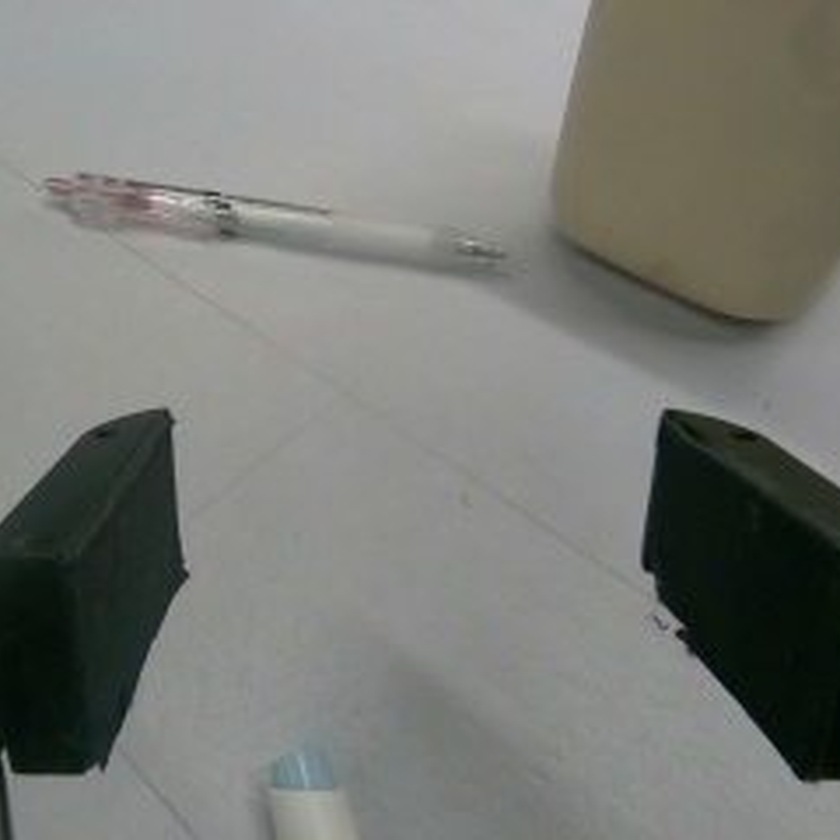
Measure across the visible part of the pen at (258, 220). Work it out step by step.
True size ≈ 15.0 cm
Endpoints: (46, 196), (501, 249)
Size in the image = √((501 - 46)² + (249 - 196)²) = 458 px
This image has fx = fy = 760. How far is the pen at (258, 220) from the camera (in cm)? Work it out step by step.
Depth = focal length × true size / size in the image = 760 × 15.0 / 458 = 24.9 cm
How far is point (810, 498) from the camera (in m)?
0.074
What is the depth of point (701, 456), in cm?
8.7
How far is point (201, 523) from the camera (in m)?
0.168
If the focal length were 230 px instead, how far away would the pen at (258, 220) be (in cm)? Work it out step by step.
Depth = focal length × true size / size in the image = 230 × 15.0 / 458 = 7.5 cm
